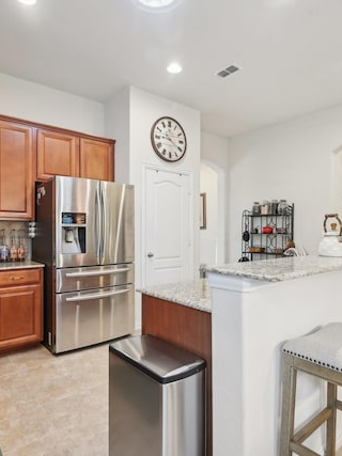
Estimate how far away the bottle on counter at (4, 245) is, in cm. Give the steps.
Edges: (4, 229), (5, 261)
Real span ≈ 35.4 cm
Apparent span = √((5 − 4)² + (261 − 229)²) = 32 px
Focal length ≈ 310 px
Distance from the camera = focal length × real span ÷ apparent span = 310 × 35.4 ÷ 32 = 342.9 cm
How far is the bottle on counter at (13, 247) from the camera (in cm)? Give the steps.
Edges: (13, 229), (13, 261)
Real span ≈ 36.4 cm
Apparent span = 261 − 229 = 32 px
Distance from the camera = focal length × real span ÷ apparent span = 310 × 36.4 ÷ 32 = 352.6 cm
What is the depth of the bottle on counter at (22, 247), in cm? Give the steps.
Edges: (21, 230), (21, 261)
Real span ≈ 36.0 cm
Apparent span = 261 − 230 = 31 px
Distance from the camera = focal length × real span ÷ apparent span = 310 × 36.0 ÷ 31 = 360.0 cm
